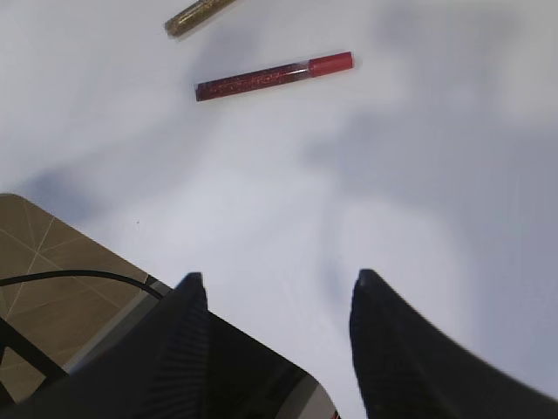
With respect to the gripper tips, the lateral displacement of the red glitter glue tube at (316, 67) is 3.6 centimeters to the right.
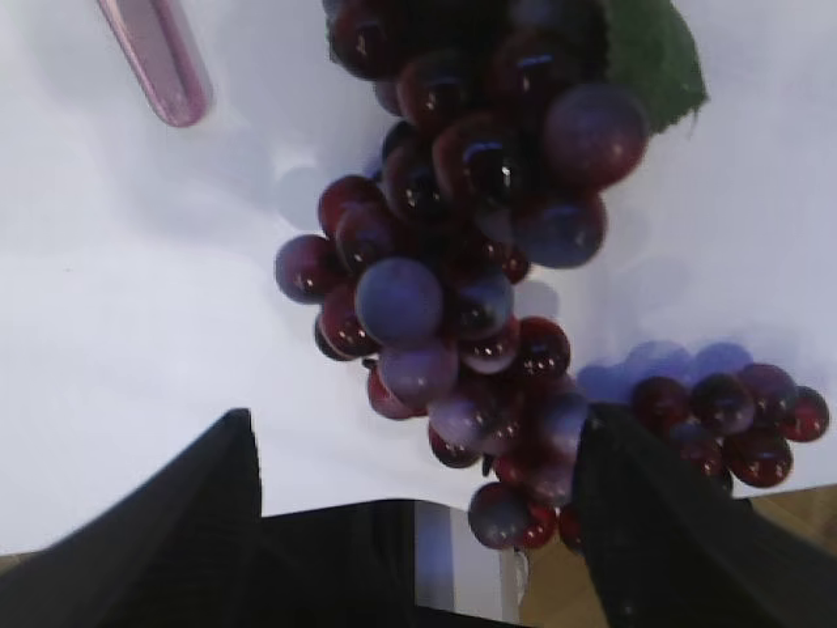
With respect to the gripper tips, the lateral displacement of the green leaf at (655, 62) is 4.6 centimeters to the right.
